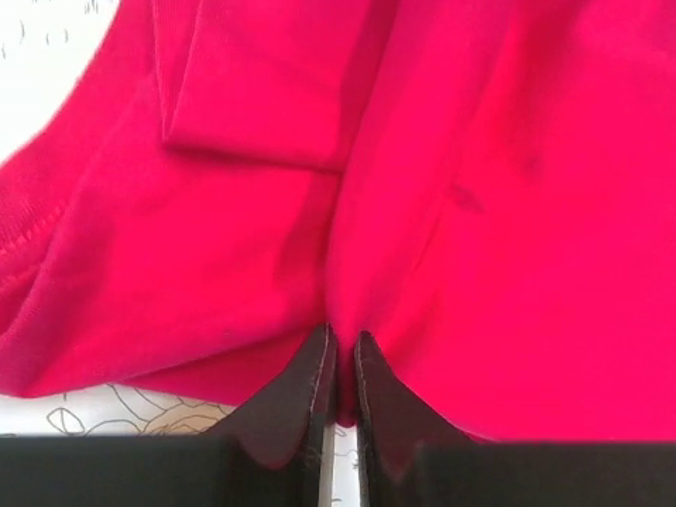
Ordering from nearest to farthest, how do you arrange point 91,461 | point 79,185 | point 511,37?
1. point 91,461
2. point 79,185
3. point 511,37

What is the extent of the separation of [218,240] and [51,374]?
0.056 metres

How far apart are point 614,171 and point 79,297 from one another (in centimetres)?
15.6

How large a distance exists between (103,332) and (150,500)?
0.129m

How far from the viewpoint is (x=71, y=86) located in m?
0.158

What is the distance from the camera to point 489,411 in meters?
0.154

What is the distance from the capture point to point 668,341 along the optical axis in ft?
0.530

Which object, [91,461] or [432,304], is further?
[432,304]

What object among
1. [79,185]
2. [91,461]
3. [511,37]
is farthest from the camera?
[511,37]

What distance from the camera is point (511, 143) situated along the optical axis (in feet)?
0.542

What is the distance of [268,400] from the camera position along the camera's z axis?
3.66 inches

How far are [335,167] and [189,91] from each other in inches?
1.75

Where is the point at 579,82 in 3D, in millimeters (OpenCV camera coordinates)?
(71, -50, 162)

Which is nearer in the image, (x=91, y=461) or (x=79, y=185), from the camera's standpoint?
(x=91, y=461)

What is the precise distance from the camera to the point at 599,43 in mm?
163

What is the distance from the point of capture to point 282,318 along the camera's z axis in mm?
154

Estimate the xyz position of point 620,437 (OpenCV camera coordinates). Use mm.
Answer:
(83, 54, 159)

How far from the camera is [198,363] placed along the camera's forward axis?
157mm

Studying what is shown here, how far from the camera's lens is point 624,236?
6.43 inches

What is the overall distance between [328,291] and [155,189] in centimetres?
5.4

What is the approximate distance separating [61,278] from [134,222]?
0.023 metres

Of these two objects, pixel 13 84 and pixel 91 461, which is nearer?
pixel 91 461

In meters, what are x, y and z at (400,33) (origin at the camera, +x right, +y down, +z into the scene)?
(0.017, -0.061, 0.156)
